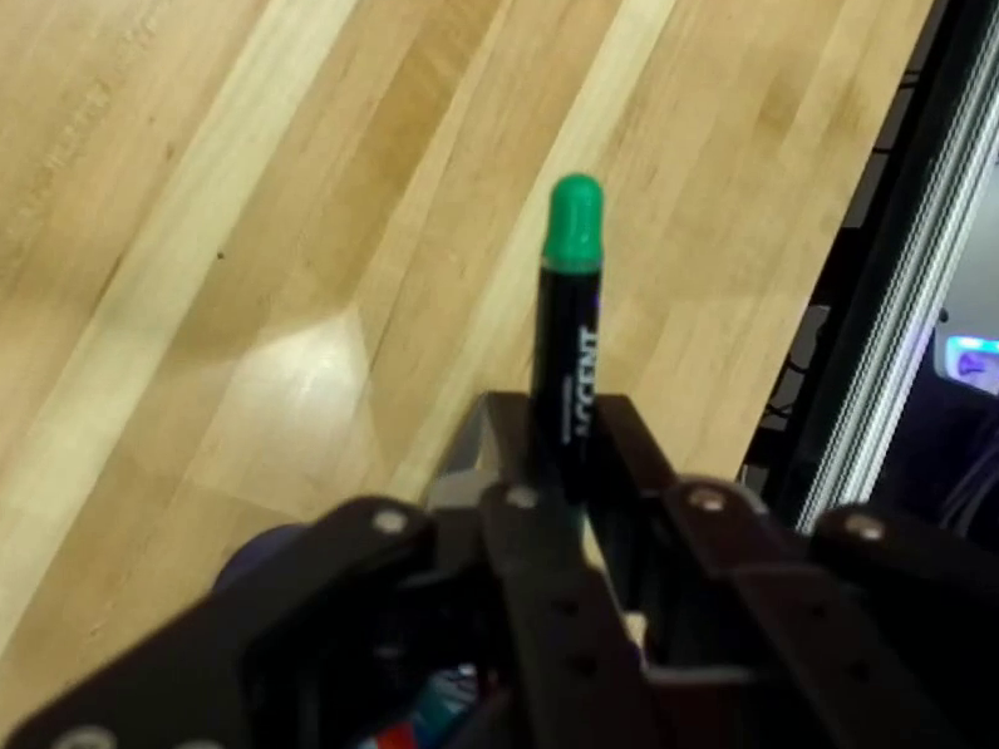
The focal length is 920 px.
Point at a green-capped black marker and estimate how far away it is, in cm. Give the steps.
Location: (571, 326)
Opposite edges: (535, 336), (598, 340)
Apparent size = √((598 − 535)² + (340 − 336)²) = 63 px
Actual size ≈ 1.0 cm
Depth = focal length × actual size ÷ apparent size = 920 × 1.0 ÷ 63 = 14.6 cm
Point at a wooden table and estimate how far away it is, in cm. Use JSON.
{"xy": [160, 221], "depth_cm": 29.5}
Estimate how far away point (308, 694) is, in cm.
9.9
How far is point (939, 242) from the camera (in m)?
0.640
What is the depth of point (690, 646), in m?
0.115
